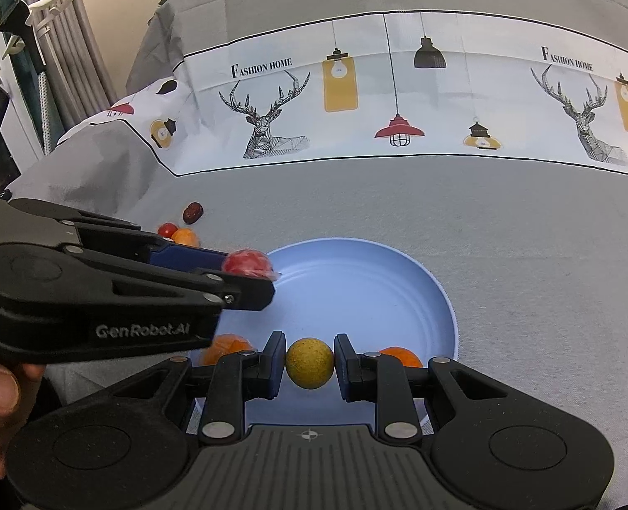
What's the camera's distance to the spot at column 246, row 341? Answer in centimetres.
21.7 cm
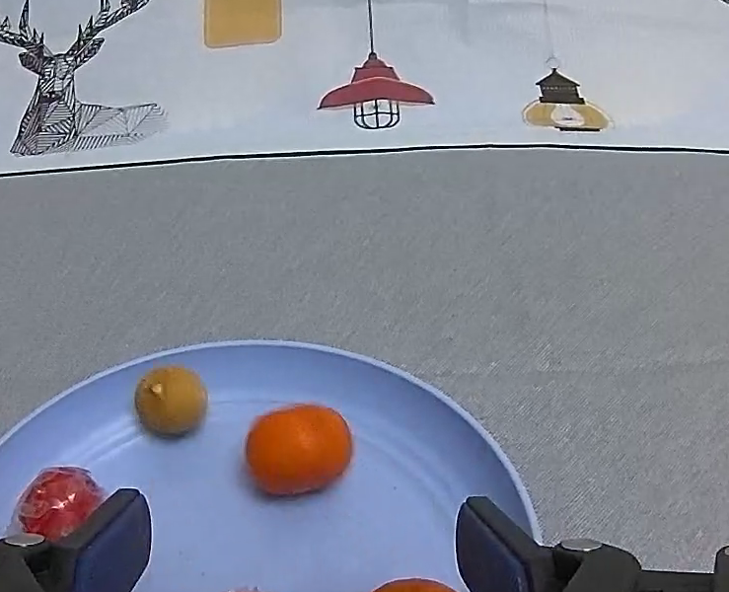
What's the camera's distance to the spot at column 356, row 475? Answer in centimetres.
26.4 cm
